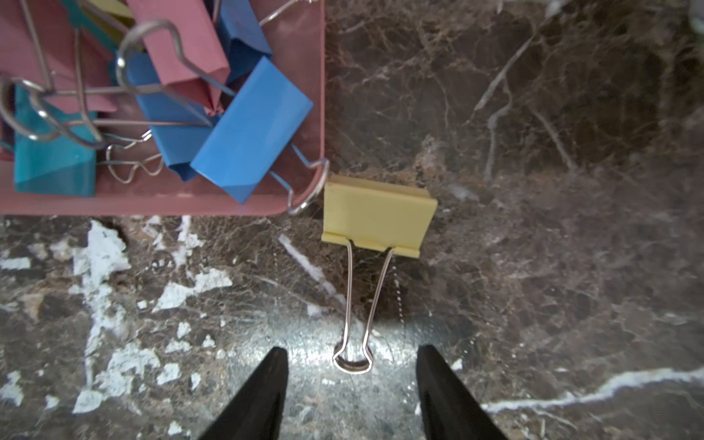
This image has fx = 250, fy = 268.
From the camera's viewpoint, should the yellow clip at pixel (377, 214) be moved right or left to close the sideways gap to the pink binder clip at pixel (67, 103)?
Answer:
Left
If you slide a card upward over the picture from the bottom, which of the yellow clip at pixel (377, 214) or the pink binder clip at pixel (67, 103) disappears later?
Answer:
The pink binder clip
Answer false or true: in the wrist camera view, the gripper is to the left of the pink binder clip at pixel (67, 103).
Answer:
False
